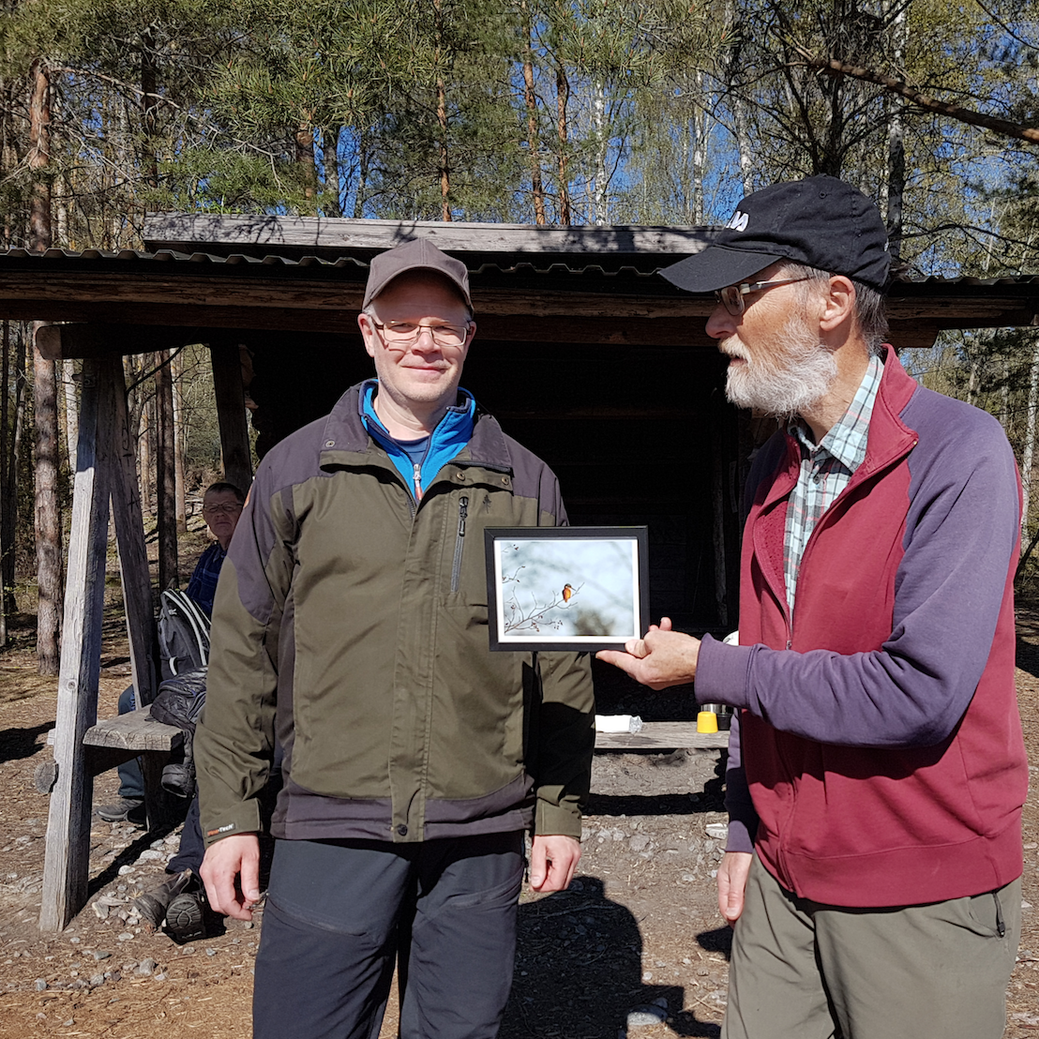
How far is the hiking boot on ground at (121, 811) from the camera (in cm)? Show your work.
Opposite edges: (96, 809), (146, 815)
Physical size: about 32.4 cm
Size in the image = sqrt((146 - 96)^2 + (815 - 809)^2) = 50 px
Focal length: about 930 px
Depth = focal length * physical size / size in the image = 930 * 32.4 / 50 = 602.6 cm
